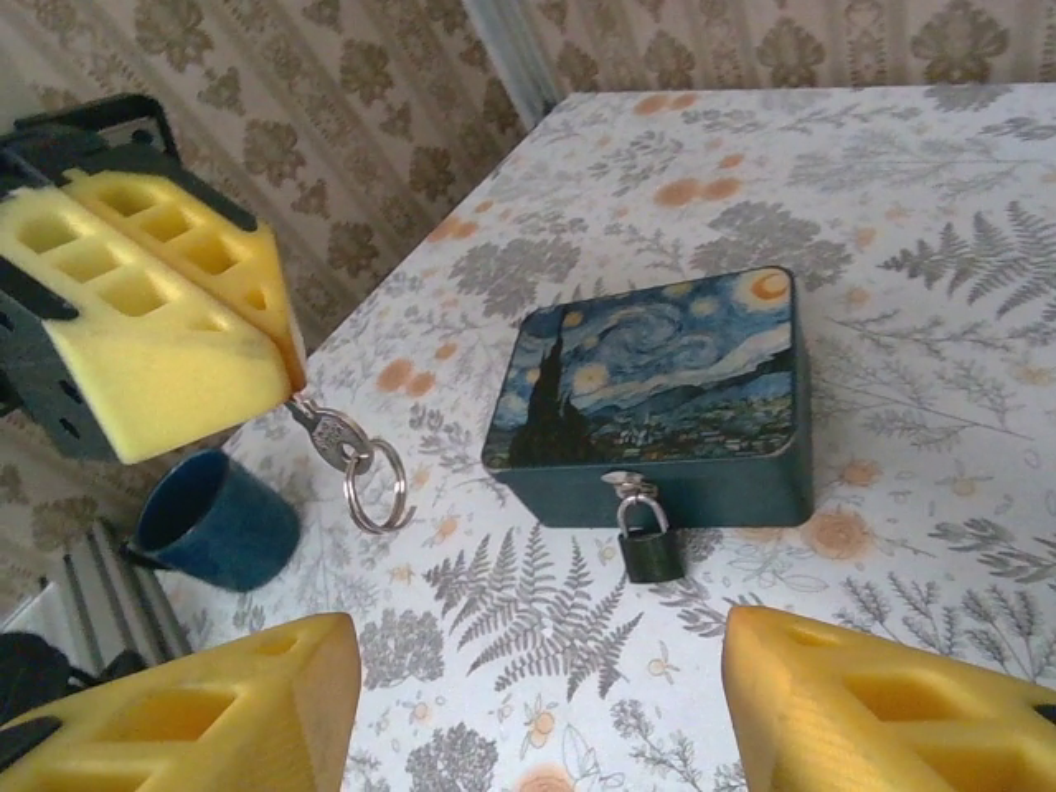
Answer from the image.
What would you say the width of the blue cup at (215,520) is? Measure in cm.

11.6 cm

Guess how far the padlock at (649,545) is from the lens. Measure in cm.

34.6 cm

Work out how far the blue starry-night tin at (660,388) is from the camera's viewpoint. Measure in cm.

34.7 cm

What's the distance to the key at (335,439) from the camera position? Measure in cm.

13.5 cm

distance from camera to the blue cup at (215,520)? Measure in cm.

45.0 cm

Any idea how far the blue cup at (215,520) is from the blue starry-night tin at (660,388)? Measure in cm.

32.3 cm

